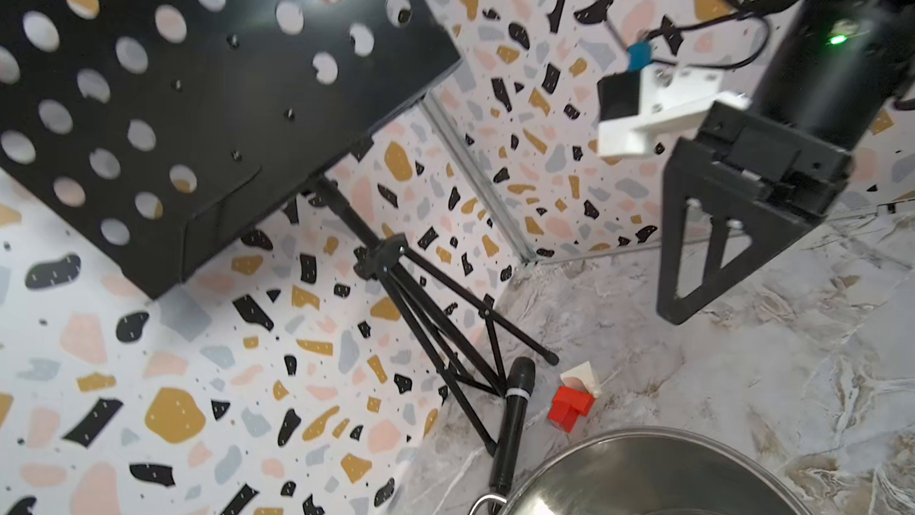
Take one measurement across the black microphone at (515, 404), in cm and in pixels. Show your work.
Actual size: about 19.8 cm
Edge pixels: (495, 492), (526, 357)
Apparent size = sqrt((526 - 495)^2 + (492 - 357)^2) = 139 px
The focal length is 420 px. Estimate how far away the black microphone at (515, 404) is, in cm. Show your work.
Distance = focal length * actual size / apparent size = 420 * 19.8 / 139 = 59.8 cm
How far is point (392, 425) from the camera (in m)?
0.733
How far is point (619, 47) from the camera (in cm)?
61.3
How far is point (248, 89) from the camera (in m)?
0.390
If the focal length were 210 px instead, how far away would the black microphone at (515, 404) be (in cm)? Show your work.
Distance = focal length * actual size / apparent size = 210 * 19.8 / 139 = 29.9 cm
